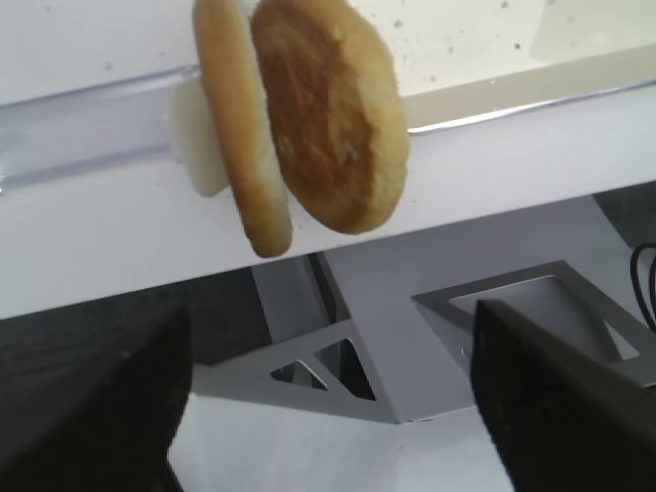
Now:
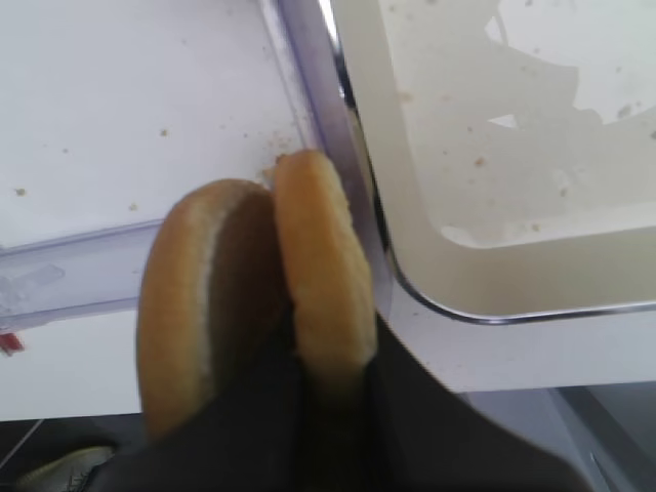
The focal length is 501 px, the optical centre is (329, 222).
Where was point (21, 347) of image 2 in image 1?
out of view
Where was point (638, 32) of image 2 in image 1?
out of view
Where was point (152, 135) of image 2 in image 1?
out of view
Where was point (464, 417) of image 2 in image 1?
on the gripper
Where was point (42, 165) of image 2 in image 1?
[21, 21]
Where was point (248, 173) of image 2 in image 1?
hidden
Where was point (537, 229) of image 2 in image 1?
[433, 79]
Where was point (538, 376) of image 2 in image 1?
[434, 215]
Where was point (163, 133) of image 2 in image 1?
out of view
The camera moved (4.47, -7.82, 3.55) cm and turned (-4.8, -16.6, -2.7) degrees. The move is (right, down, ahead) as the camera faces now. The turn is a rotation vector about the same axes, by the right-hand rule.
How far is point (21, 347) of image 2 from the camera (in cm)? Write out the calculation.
In image 1: out of view, so can't triangulate
Estimated depth ≈ 22.8 cm
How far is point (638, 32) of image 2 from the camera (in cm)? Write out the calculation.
In image 1: out of view, so can't triangulate
Estimated depth ≈ 12.5 cm
